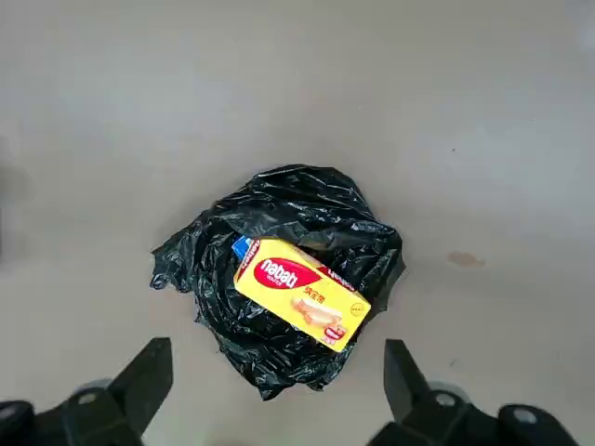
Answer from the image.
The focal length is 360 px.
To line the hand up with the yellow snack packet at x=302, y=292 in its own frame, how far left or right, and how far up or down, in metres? 0.007 metres right / 0.096 metres down.
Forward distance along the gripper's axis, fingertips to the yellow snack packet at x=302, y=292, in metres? 0.385 metres.
